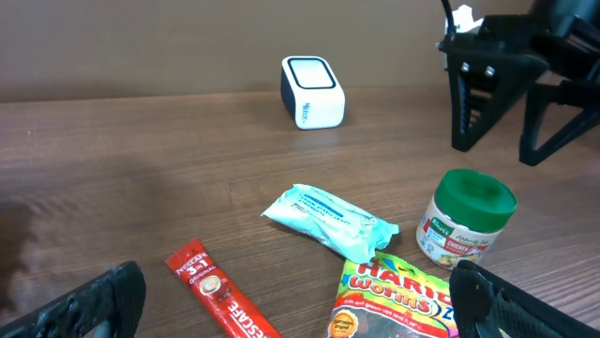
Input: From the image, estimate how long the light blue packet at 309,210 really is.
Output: 12.2 centimetres.
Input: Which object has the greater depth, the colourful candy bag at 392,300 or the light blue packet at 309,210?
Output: The light blue packet.
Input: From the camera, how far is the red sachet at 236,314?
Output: 24.1 centimetres.
